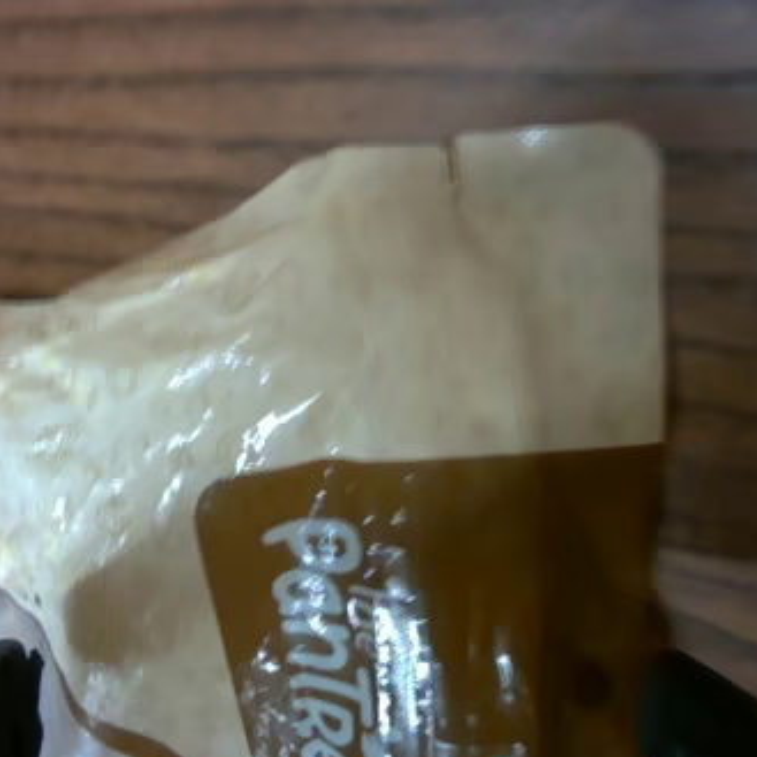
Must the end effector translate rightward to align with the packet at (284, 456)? no
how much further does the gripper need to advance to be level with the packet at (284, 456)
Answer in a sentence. Along the tool axis, the packet at (284, 456) sits beyond the tool tip by 32 mm.
